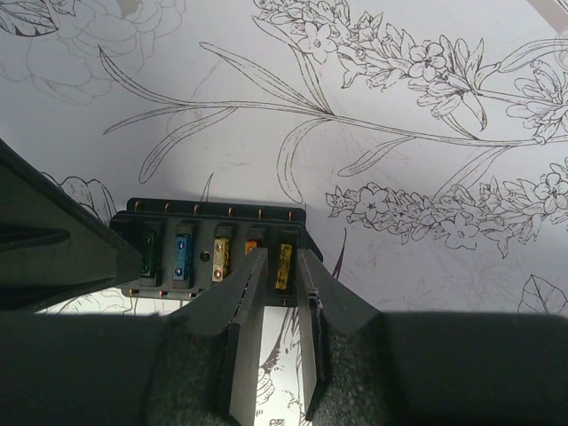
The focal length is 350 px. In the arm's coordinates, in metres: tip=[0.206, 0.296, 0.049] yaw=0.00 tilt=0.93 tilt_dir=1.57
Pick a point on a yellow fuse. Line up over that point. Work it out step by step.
Yellow fuse: pixel (285, 259)
Where the gripper would land: (274, 255)
Error right in the picture ≈ 0.005 m
Error up in the picture ≈ -0.002 m
Picture right, in the arm's axes = (cos(yaw), sin(yaw)) = (cos(0.00), sin(0.00)) = (1.000, 0.000)
Picture up, in the arm's axes = (-sin(yaw), cos(yaw)) = (0.000, 1.000)
Move = error right × picture right + error up × picture up = 0.005 × (1.000, 0.000) + (-0.002) × (0.000, 1.000) = (0.005, -0.002) m
Goal = tip + move = (0.206, 0.296) + (0.005, -0.002) = (0.211, 0.294) m
Length of the move = √(0.005² + (-0.002)²) = 0.005 m
Lined up to begin with (within 0.02 m)? 0.005 < 0.02, so yes
